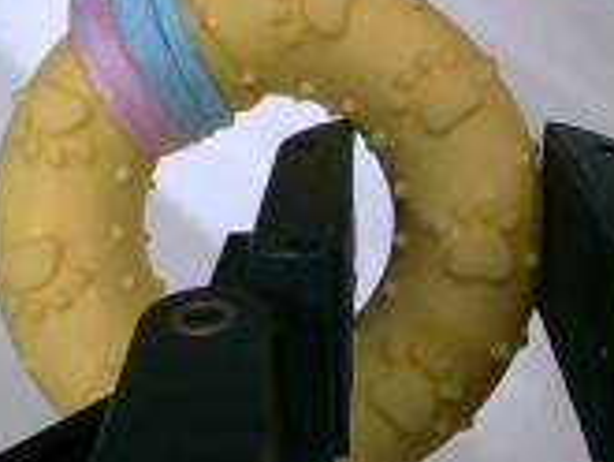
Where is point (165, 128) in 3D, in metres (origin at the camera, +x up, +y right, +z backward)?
(0.012, -0.016, -0.096)

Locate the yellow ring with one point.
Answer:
(94, 266)

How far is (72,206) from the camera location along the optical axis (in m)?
0.096

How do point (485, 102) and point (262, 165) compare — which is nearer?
point (485, 102)

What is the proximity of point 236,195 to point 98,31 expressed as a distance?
0.619ft

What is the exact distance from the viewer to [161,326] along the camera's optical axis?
0.234 feet

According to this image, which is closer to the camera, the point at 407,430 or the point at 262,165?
the point at 407,430

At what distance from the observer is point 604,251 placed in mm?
76

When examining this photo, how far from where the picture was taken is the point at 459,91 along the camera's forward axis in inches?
3.62

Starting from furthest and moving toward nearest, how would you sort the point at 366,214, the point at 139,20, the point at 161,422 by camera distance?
the point at 366,214, the point at 139,20, the point at 161,422

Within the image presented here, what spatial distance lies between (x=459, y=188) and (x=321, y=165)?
16 mm

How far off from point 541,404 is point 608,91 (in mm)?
105

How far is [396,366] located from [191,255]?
19.1 cm

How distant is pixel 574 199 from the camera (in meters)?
0.084

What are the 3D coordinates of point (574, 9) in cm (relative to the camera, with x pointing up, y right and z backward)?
(7.0, 8.5, -24.5)

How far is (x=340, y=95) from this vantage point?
0.316 ft

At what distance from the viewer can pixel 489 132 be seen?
0.092 metres

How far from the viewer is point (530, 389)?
0.263m
